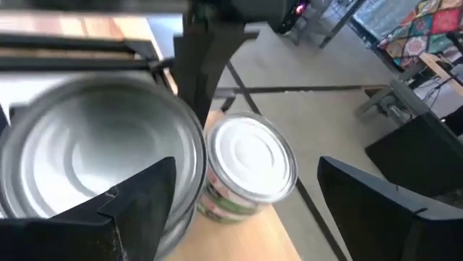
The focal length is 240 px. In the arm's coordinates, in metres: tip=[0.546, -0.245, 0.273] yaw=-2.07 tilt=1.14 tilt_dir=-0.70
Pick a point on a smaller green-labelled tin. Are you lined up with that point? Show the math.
Smaller green-labelled tin: pixel (250, 170)
Going straight down, the gripper lands at: (182, 245)
Gap right in the picture ≈ 0.034 m
Gap up in the picture ≈ 0.045 m
Picture right, in the arm's axes = (cos(yaw), sin(yaw)) = (cos(-2.07), sin(-2.07)) = (-0.479, -0.878)
Picture up, in the arm's axes = (-sin(yaw), cos(yaw)) = (0.878, -0.479)
Move = gap right × picture right + gap up × picture up = 0.034 × (-0.479, -0.878) + 0.045 × (0.878, -0.479) = (0.023, -0.051) m
Target = tip + move = (0.546, -0.245) + (0.023, -0.051) = (0.569, -0.296) m
Distance to move = √(0.023² + (-0.051)²) = 0.056 m
Lined up (within 0.02 m)? 0.056 ≥ 0.02, so no
